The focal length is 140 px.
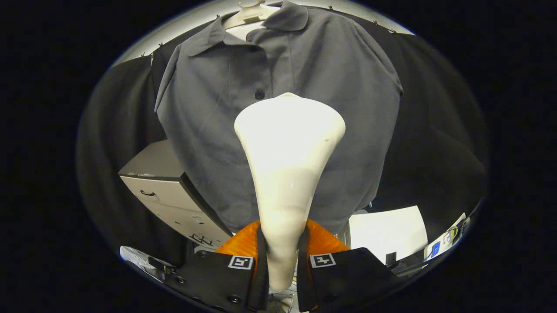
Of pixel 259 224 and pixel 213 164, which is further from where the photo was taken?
pixel 213 164

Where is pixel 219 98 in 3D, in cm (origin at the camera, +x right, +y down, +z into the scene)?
(-10.3, -11.9, 19.4)

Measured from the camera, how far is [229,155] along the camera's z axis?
0.830ft

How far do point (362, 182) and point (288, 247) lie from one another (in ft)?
0.746

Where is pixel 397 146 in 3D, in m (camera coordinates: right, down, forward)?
(0.852, -0.135, 0.789)

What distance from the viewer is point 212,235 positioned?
0.583m

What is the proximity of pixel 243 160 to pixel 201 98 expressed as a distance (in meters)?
0.155

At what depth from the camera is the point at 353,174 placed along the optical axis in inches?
9.77

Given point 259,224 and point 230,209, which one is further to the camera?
point 230,209

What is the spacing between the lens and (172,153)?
399 millimetres

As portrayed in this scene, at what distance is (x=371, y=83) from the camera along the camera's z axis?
153 millimetres

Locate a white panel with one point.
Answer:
(387,230)

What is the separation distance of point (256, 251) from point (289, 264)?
0.052 metres

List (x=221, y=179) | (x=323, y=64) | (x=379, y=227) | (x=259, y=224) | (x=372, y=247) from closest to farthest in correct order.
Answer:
(x=259, y=224), (x=323, y=64), (x=221, y=179), (x=372, y=247), (x=379, y=227)

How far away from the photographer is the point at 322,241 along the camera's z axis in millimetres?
87

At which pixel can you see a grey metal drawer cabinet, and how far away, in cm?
(170, 195), 33.6 cm

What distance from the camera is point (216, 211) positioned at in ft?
1.014

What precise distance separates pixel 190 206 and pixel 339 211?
1.436 feet

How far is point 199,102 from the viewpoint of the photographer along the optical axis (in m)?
0.197
